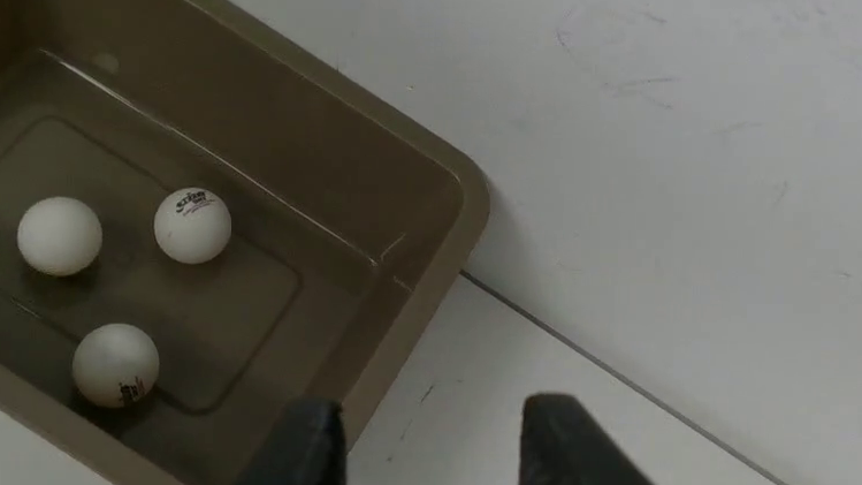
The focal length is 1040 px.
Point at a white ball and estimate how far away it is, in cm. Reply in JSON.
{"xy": [59, 234], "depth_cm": 50.5}
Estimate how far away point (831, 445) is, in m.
0.540
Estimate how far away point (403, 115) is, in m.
0.519
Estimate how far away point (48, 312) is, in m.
0.522
